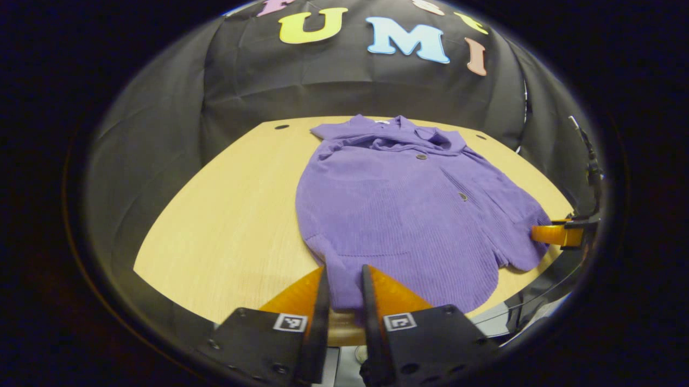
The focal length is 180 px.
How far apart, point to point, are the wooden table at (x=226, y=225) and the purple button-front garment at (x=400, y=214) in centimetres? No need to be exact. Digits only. 24
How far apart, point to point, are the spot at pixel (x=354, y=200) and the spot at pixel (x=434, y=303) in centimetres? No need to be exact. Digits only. 18
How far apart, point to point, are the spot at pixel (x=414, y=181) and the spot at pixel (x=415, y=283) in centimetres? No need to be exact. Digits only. 19
